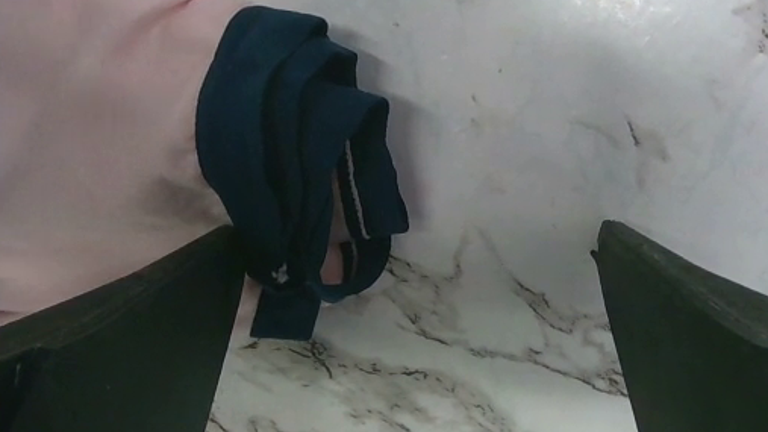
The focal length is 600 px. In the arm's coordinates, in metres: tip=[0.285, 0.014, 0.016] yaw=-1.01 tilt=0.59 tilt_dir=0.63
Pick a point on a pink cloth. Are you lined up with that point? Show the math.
Pink cloth: at (82, 61)
Where the gripper would land: (422, 230)
Offset right in the image ≈ -0.071 m
Offset up in the image ≈ 0.046 m
Image right, in the arm's axes = (cos(yaw), sin(yaw)) = (cos(-1.01), sin(-1.01)) = (0.532, -0.847)
Image up, in the arm's axes = (-sin(yaw), cos(yaw)) = (0.847, 0.532)
Move = offset right · image right + offset up · image up = -0.071 · (0.532, -0.847) + 0.046 · (0.847, 0.532) = (0.001, 0.085) m
New position = tip + move = (0.285, 0.014) + (0.001, 0.085) = (0.286, 0.099) m
Length of the move = √(0.001² + 0.085²) = 0.085 m
Lined up (within 0.02 m)? 0.085 ≥ 0.02, so no
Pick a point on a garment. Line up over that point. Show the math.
Garment: at (140, 114)
Where the gripper would land: (422, 230)
Offset right in the image ≈ -0.059 m
Offset up in the image ≈ 0.034 m
Image right, in the arm's axes = (cos(yaw), sin(yaw)) = (cos(-1.01), sin(-1.01)) = (0.532, -0.847)
Image up, in the arm's axes = (-sin(yaw), cos(yaw)) = (0.847, 0.532)
Move = offset right · image right + offset up · image up = -0.059 · (0.532, -0.847) + 0.034 · (0.847, 0.532) = (-0.003, 0.068) m
New position = tip + move = (0.285, 0.014) + (-0.003, 0.068) = (0.282, 0.082) m
Length of the move = √((-0.003)² + 0.068²) = 0.068 m
Lined up already (within 0.02 m)? 0.068 ≥ 0.02, so no
